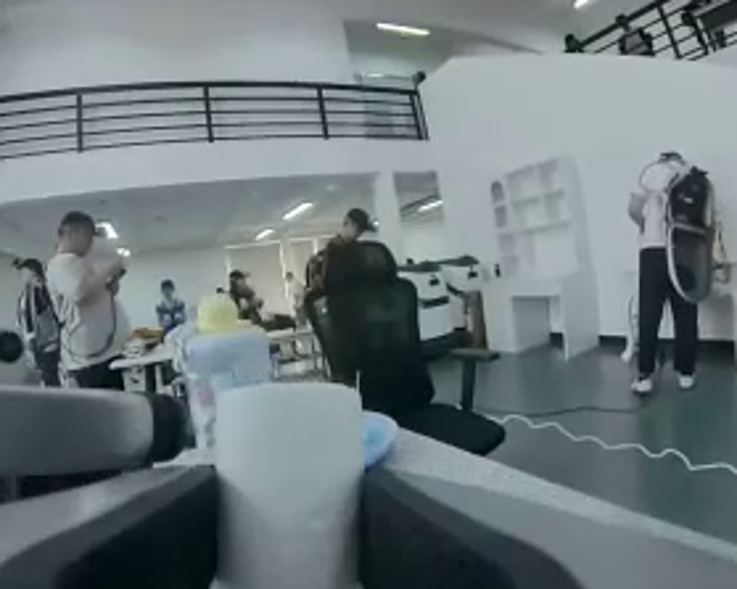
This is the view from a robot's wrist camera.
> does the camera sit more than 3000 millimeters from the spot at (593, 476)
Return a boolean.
false
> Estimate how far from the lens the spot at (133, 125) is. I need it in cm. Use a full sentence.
The spot at (133, 125) lies at roughly 382.4 centimeters from the camera.
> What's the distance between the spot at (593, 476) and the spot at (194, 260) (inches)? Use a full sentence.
The spot at (194, 260) lies at a distance from the spot at (593, 476) of about 265.7 inches.
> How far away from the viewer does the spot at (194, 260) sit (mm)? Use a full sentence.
The z-distance from the camera to the spot at (194, 260) is 6769 millimeters.
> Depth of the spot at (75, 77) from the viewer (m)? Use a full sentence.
From where the picture was taken, the spot at (75, 77) is about 3.486 meters away.
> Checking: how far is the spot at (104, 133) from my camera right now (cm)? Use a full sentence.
From where the picture was taken, the spot at (104, 133) is about 360.4 centimeters away.
